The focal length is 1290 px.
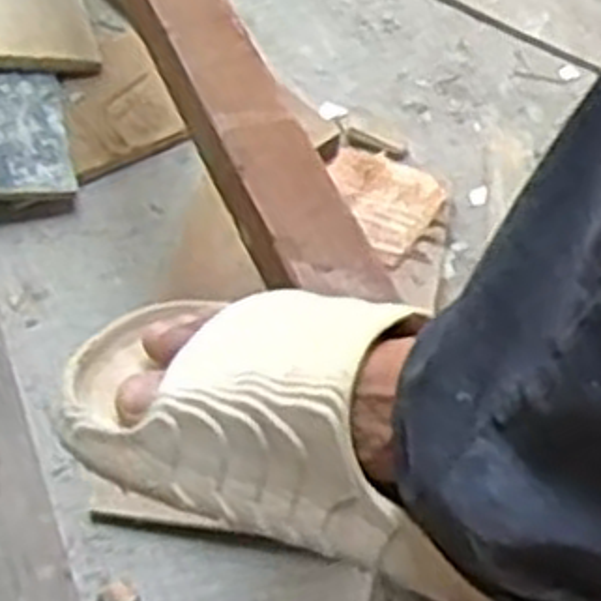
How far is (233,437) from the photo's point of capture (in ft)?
1.860

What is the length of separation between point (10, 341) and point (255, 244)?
311mm

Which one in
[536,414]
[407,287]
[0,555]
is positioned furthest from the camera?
[407,287]

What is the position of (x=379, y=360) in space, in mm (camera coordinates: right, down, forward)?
(34, 26, 563)

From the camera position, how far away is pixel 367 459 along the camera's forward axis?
55.9cm

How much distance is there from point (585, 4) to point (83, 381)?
0.809 m

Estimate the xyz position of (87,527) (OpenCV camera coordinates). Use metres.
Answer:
(-0.140, 0.149, 0.893)

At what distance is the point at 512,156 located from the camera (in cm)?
109.8

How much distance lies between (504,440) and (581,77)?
739 mm

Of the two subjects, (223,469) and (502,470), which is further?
(223,469)

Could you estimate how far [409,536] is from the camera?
0.565 meters

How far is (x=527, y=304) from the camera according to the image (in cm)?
51.0

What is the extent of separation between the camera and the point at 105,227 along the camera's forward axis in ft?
3.535

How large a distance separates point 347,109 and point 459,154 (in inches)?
4.62

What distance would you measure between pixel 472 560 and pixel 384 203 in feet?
1.806

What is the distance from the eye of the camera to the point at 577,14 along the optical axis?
1.238m

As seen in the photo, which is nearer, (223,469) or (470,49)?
(223,469)

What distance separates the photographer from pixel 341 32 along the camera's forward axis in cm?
123.4

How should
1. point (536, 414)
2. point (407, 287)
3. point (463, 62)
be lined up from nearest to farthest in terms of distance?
1. point (536, 414)
2. point (407, 287)
3. point (463, 62)

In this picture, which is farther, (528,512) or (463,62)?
(463,62)

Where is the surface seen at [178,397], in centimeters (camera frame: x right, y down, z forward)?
(-5.2, 4.1, 57.2)

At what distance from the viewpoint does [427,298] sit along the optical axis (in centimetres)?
100.8
